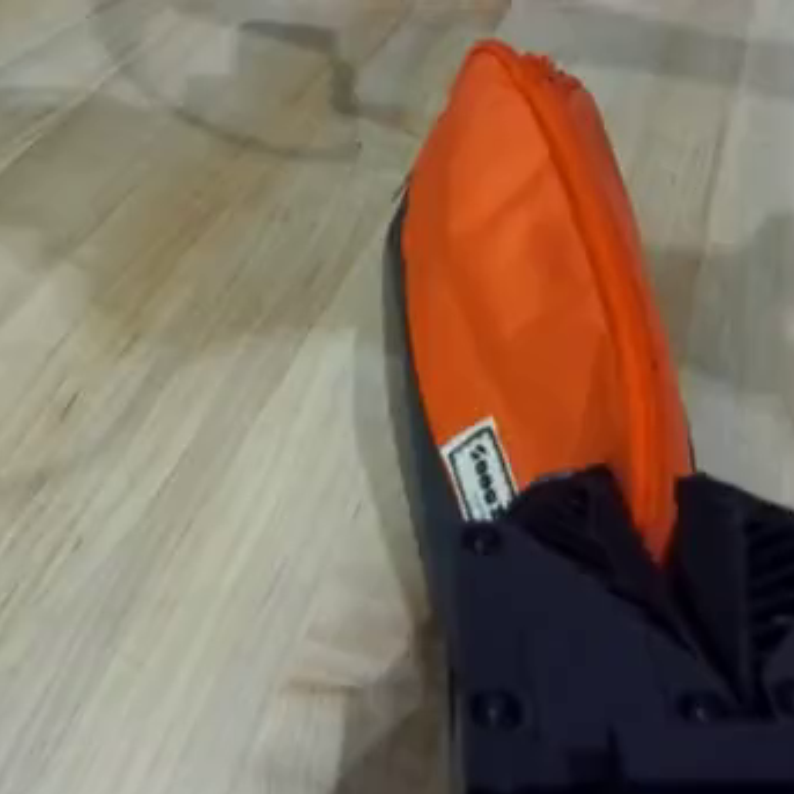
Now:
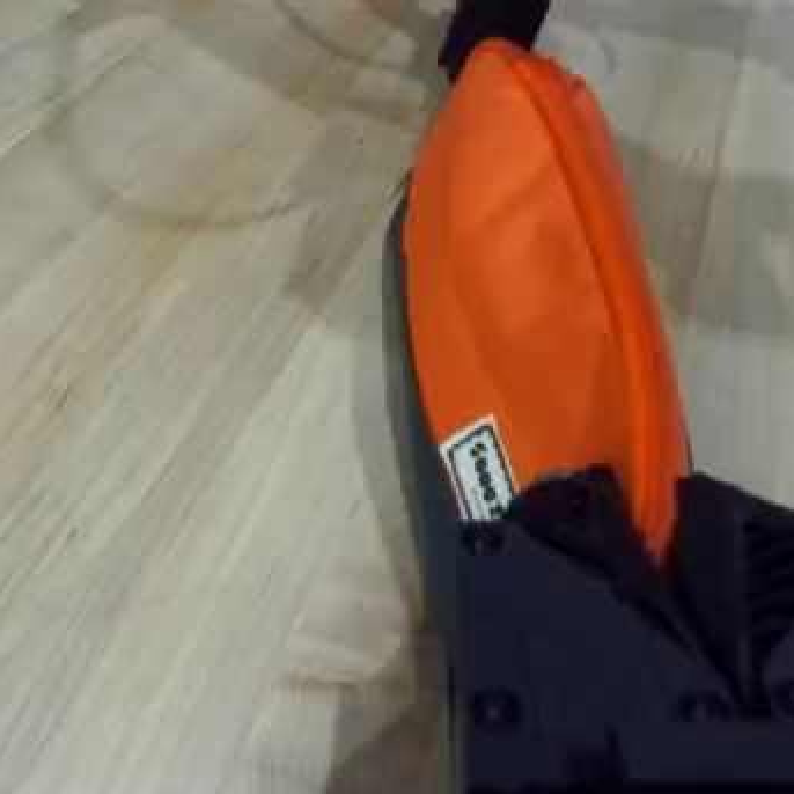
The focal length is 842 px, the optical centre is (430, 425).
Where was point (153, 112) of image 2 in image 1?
[153, 121]
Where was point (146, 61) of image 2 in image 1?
[146, 71]
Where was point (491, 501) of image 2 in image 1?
[492, 503]
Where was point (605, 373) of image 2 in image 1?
[602, 374]
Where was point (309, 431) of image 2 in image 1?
[311, 436]
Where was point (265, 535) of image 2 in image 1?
[268, 541]
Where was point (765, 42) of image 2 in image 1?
[764, 38]
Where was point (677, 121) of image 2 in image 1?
[677, 118]
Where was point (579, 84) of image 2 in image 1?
[575, 83]
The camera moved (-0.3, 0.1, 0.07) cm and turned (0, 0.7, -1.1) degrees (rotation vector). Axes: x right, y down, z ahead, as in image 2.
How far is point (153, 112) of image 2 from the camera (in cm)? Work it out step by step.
Same point in image 1: (153, 121)
Lens distortion: small
Corrected for the turn = (153, 121) rotated by (0, -0.7, 1.1) degrees = (147, 114)
Shift in x = 147 − 153 = -6 px, too small to triangulate
Estimated depth ≈ 35.7 cm
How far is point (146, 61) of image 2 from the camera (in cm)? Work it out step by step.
Same point in image 1: (146, 71)
Lens distortion: small
Corrected for the turn = (146, 71) rotated by (0, -0.7, 1.1) degrees = (141, 64)
Shift in x = 141 − 146 = -5 px, too small to triangulate
Estimated depth ≈ 37.6 cm
